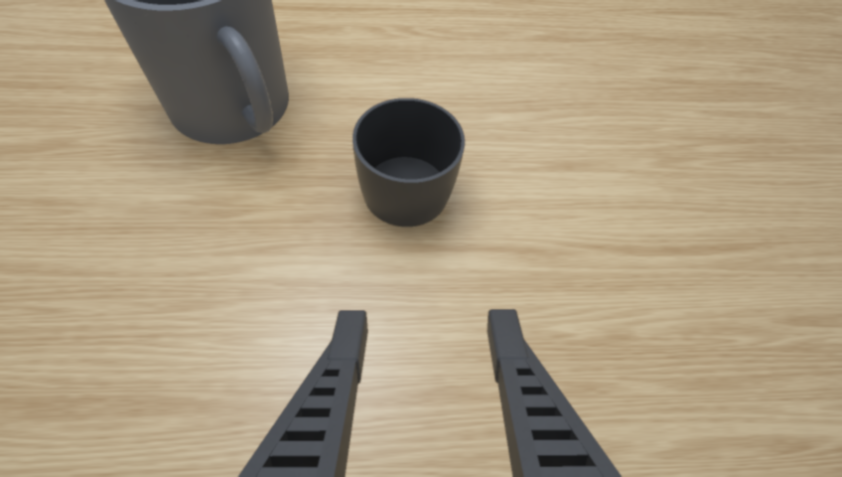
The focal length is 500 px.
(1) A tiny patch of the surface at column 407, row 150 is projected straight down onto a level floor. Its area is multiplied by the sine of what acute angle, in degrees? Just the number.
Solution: 8
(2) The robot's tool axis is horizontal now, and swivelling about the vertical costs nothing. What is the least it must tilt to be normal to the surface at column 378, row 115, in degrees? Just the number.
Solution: 1
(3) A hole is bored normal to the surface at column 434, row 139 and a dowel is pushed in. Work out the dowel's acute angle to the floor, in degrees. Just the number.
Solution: 4
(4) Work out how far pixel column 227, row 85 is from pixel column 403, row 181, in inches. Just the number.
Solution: 4.6
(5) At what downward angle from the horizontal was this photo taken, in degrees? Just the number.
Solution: 59
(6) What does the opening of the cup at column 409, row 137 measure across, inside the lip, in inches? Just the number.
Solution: 2.2
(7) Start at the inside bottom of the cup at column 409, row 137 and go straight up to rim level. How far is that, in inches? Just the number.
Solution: 1.8
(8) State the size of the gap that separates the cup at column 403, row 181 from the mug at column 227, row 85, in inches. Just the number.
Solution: 1.8
